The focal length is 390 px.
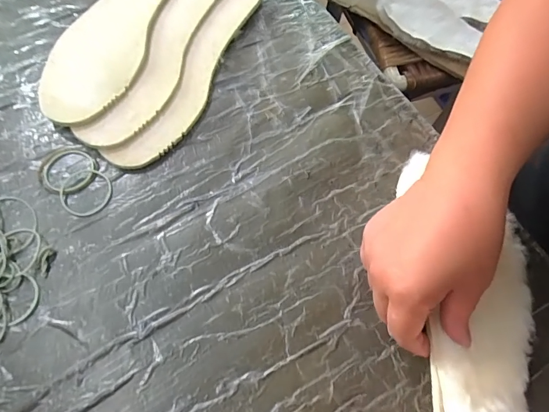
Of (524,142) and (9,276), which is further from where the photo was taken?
(9,276)

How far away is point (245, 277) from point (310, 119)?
163mm

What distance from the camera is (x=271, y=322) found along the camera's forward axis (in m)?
0.301

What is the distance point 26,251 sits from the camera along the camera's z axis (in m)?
0.310

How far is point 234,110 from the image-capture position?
0.376 m

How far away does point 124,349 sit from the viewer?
0.946ft

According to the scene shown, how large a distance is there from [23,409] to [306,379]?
7.83 inches

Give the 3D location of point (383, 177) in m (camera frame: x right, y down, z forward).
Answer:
(0.099, -0.026, 0.353)

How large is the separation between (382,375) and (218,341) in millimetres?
125

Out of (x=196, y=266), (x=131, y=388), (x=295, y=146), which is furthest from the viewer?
(x=295, y=146)

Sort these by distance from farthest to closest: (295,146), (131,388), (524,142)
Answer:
1. (295,146)
2. (131,388)
3. (524,142)

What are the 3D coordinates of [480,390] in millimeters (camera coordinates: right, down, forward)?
(137, 123, 258)

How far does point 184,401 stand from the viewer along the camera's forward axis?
27.7 cm

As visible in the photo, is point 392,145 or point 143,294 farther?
point 392,145

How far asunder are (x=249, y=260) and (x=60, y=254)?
152mm

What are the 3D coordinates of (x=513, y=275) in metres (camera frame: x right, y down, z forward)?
(0.182, 0.053, 0.296)

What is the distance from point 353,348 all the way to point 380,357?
21 mm

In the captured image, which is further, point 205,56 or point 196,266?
point 205,56

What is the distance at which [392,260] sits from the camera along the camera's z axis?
0.245 meters

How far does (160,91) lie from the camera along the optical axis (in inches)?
14.25

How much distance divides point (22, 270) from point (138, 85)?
18.5 centimetres

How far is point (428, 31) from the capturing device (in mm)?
648

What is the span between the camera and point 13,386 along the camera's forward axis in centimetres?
27.4
